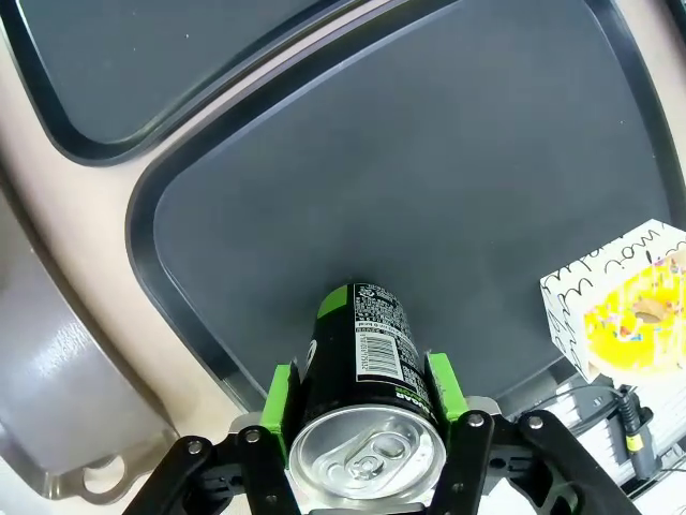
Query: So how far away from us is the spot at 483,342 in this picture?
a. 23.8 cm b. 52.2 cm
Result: a
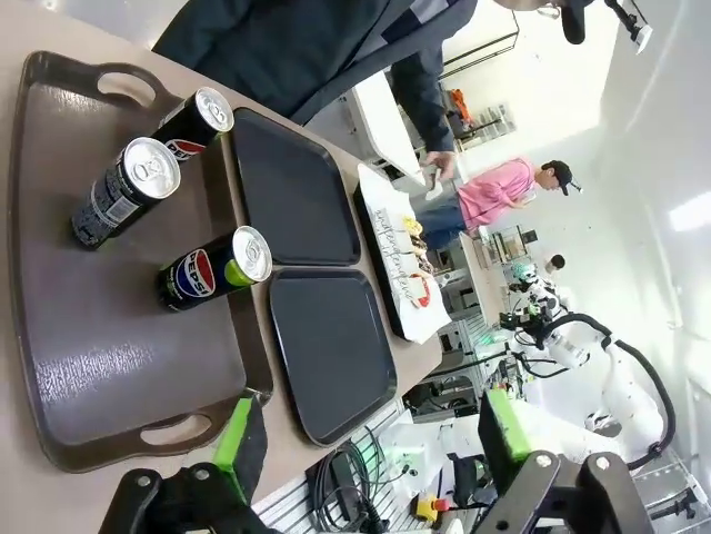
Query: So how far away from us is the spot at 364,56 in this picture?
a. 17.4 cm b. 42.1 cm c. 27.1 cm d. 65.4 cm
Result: d
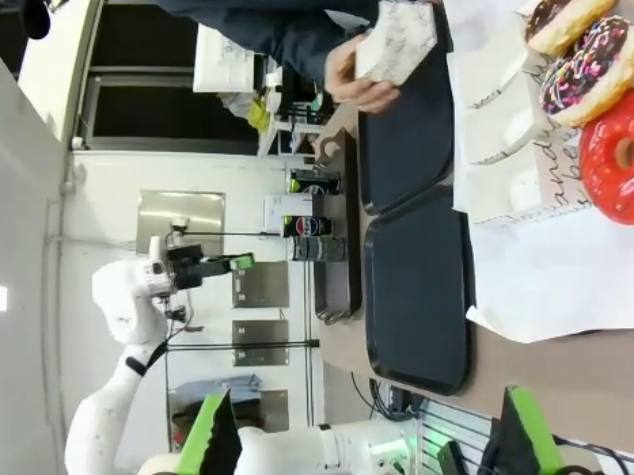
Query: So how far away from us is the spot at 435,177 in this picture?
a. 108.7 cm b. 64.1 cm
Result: b
